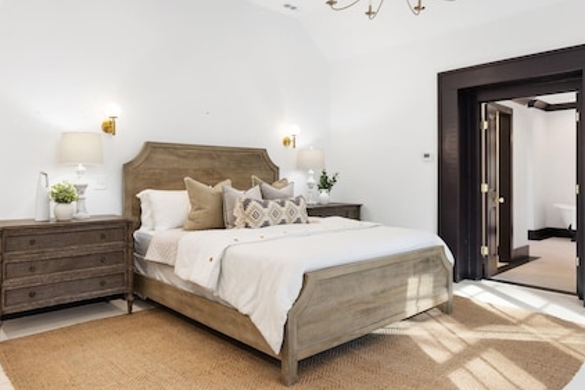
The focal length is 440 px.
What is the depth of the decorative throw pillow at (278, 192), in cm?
450.8
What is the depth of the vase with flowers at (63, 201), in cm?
364.3
